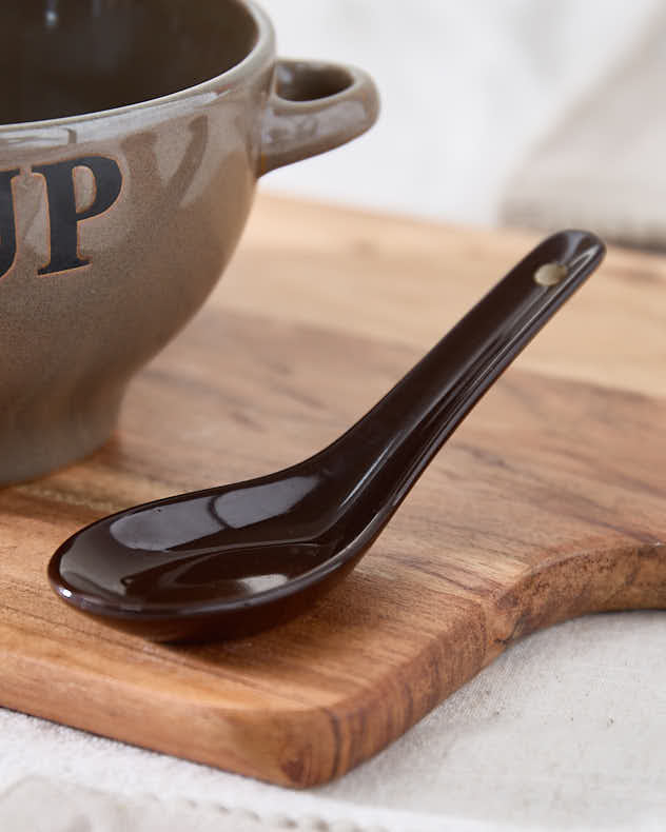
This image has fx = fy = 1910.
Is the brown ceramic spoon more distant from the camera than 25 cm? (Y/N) Y.
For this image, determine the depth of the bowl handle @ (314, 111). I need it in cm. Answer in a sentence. The picture puts the bowl handle @ (314, 111) at a depth of 43.5 cm.
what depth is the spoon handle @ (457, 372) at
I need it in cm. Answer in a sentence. In this image, the depth of the spoon handle @ (457, 372) is roughly 42.1 cm.
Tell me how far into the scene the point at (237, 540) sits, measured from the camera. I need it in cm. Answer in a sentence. The range from the camera to the point at (237, 540) is 39.3 cm.
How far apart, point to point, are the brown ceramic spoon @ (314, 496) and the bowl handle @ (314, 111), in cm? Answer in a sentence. Taking depth into account, the brown ceramic spoon @ (314, 496) and the bowl handle @ (314, 111) are 9.1 cm apart.
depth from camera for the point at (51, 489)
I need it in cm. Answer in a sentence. The distance from the camera to the point at (51, 489) comes out to 43.8 cm.
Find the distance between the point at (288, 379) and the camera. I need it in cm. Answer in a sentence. Along the camera's viewing axis, the point at (288, 379) is 49.5 cm out.
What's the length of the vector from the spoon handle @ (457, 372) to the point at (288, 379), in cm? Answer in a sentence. The segment joining the spoon handle @ (457, 372) and the point at (288, 379) has a length of 8.3 cm.
